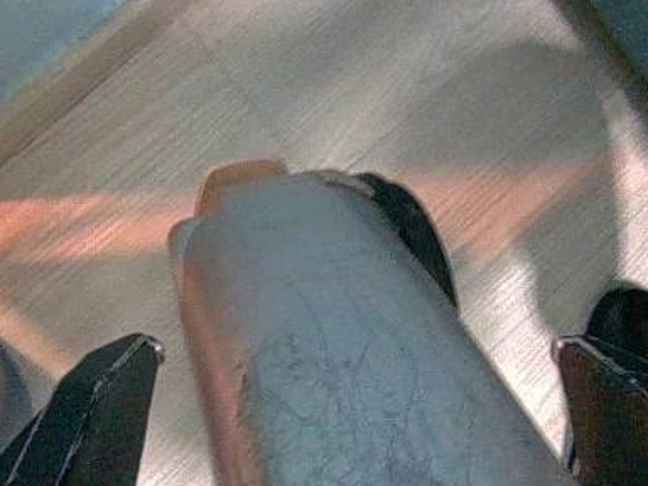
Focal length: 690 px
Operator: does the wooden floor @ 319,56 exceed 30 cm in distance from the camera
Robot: Yes
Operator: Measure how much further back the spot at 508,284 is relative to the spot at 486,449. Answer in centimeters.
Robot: About 47.1 cm
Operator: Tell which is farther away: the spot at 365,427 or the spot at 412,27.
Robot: The spot at 412,27
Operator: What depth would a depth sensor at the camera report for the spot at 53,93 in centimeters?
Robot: About 52.7 cm
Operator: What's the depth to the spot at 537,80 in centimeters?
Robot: About 60.0 cm
